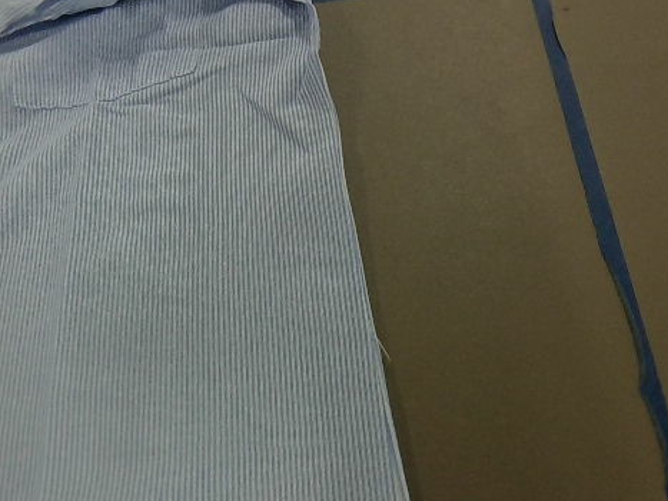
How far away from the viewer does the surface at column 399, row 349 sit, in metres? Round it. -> 0.30 m
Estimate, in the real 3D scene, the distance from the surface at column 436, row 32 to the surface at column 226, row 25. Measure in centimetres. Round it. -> 12 cm
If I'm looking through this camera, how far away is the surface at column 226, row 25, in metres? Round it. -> 0.40 m
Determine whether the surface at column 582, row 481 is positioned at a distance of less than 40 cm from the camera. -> Yes
